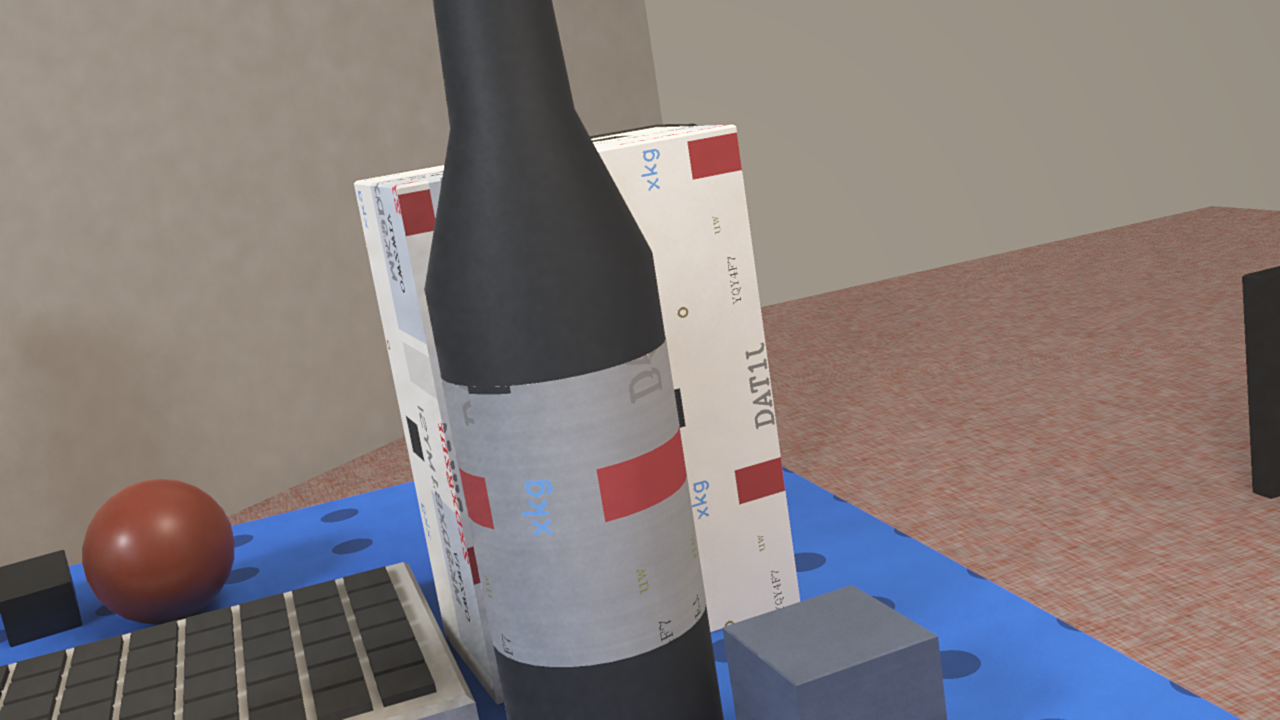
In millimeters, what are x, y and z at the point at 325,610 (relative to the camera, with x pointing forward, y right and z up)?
(454, -111, -88)

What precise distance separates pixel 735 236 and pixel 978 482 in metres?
2.68

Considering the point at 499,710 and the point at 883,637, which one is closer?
the point at 883,637

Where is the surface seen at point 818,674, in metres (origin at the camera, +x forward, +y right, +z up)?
(0.306, 0.042, -0.074)

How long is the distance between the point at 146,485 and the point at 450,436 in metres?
0.18

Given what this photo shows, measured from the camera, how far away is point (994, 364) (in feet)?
12.84

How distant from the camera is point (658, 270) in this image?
0.40 metres

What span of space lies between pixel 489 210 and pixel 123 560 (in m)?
0.26

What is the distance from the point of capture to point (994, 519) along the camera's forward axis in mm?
2731

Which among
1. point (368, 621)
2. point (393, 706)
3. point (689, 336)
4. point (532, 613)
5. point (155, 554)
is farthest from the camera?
point (155, 554)

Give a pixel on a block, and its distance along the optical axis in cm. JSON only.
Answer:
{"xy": [38, 598], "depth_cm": 51.4}

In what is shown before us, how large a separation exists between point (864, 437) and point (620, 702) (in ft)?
10.31

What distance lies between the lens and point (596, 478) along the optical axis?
12.54 inches

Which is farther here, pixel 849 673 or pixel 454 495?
pixel 454 495

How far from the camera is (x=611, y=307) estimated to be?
1.031 feet

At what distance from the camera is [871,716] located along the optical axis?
31.2 centimetres

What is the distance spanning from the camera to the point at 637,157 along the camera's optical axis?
0.39m

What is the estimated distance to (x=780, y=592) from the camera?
1.429 ft
